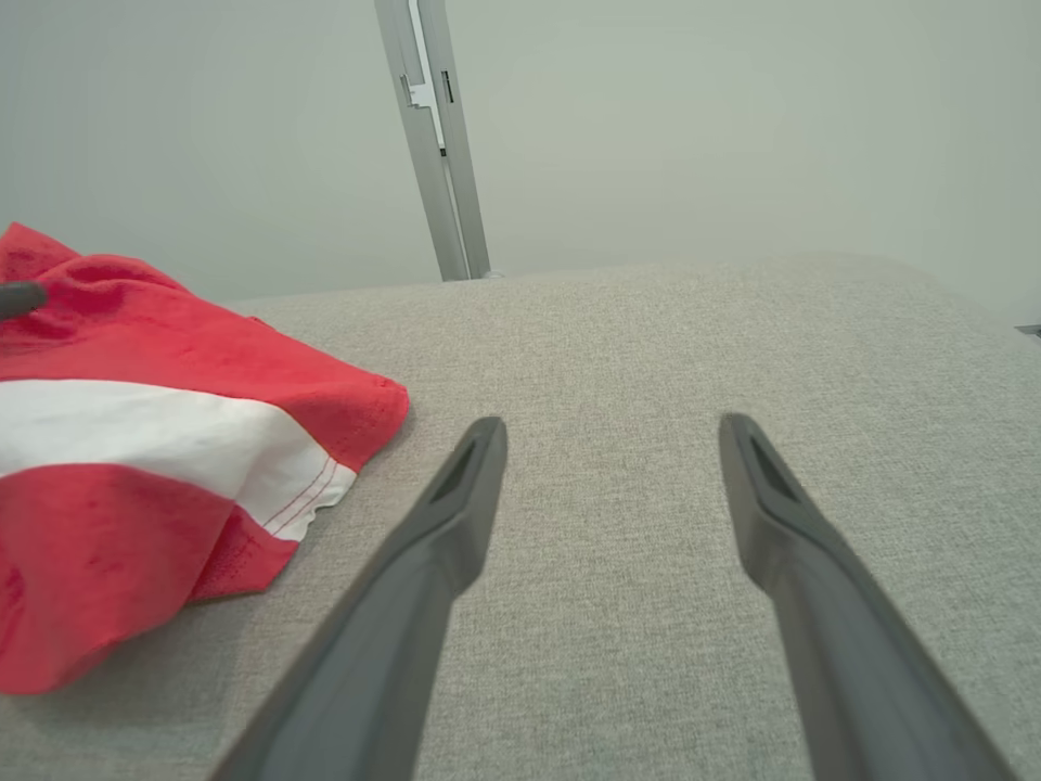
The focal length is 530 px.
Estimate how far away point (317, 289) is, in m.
0.780
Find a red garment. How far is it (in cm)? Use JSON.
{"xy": [162, 430], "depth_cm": 16.9}
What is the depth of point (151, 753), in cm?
16.2
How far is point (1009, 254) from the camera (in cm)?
83.8
